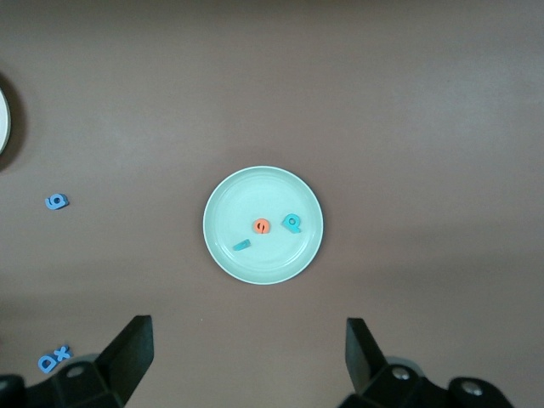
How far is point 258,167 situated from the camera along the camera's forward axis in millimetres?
532

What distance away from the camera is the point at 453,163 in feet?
1.812

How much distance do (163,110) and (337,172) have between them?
1.024 feet

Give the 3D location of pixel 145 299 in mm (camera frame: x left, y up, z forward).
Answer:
(231, -170, 589)

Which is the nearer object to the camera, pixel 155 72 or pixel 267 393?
pixel 155 72

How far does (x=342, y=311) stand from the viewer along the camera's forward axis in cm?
58.3

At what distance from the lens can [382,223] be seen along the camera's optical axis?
0.566 meters

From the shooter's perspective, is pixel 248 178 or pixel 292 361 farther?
pixel 292 361

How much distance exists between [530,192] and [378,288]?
0.305 meters

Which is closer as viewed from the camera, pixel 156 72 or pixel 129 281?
pixel 156 72

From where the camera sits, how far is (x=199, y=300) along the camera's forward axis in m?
0.587

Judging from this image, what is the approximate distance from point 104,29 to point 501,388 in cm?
93.7

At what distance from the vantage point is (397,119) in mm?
547

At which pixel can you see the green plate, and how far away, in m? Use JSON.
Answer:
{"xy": [230, 208], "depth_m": 0.561}

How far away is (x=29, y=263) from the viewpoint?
0.585 metres

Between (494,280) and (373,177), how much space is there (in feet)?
0.929

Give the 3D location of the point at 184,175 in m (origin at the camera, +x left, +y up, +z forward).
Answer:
(0.153, 0.051, 0.564)

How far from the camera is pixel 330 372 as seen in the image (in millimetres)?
596
